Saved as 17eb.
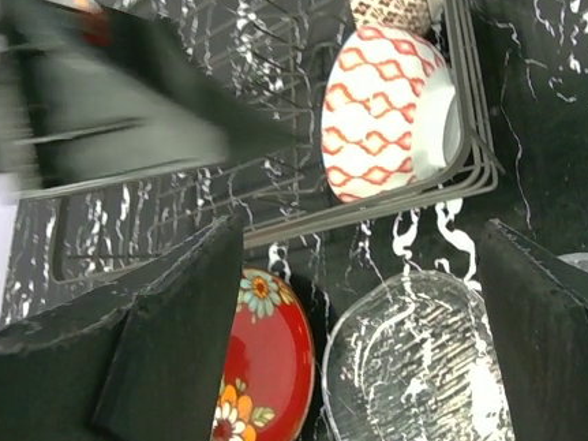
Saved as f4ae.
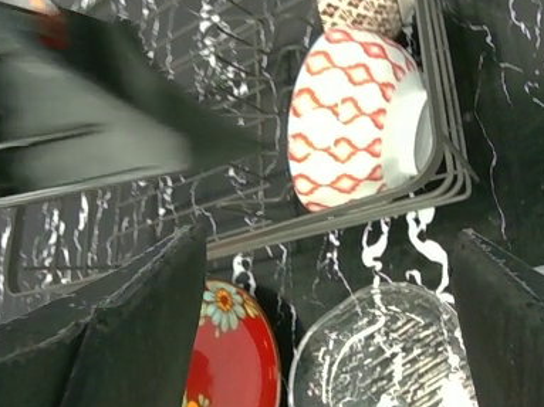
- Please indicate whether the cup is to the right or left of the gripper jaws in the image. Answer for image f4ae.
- right
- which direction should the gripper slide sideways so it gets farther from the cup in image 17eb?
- left
